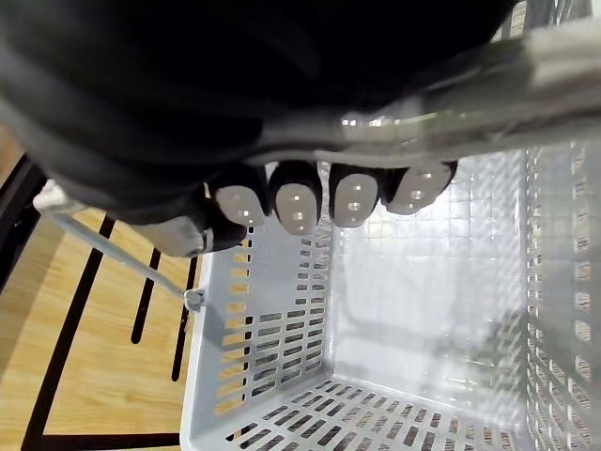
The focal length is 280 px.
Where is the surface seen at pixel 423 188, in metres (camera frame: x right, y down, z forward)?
(0.037, -0.014, 0.081)

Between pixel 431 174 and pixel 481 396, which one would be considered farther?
pixel 481 396

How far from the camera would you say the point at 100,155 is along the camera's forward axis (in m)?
0.053

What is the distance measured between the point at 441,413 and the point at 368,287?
0.135 m

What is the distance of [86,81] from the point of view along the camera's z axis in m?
0.044

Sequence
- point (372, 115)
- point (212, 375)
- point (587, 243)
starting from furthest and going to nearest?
point (212, 375), point (587, 243), point (372, 115)

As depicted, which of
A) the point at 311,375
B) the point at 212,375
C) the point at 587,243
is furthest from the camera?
the point at 311,375

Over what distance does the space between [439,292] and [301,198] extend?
0.862 ft

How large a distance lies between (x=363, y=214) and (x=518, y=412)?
0.271 meters

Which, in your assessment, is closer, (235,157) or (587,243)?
(235,157)

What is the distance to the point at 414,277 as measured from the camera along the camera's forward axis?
12.03 inches

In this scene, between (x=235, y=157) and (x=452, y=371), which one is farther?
(x=452, y=371)

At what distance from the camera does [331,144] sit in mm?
60

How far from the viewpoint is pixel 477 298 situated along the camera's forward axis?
273 mm

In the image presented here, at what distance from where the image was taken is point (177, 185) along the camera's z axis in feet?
0.212

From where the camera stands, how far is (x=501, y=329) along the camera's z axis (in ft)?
0.845

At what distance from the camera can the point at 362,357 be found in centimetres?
32.3

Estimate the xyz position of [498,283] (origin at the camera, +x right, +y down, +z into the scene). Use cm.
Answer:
(19.2, 4.4, 26.5)

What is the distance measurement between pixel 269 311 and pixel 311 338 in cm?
8.4

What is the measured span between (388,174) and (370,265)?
0.260 metres

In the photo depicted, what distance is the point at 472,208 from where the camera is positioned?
0.284 meters

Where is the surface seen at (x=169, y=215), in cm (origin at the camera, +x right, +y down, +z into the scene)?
(-3.4, -0.6, 7.7)

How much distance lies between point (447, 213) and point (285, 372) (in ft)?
0.766
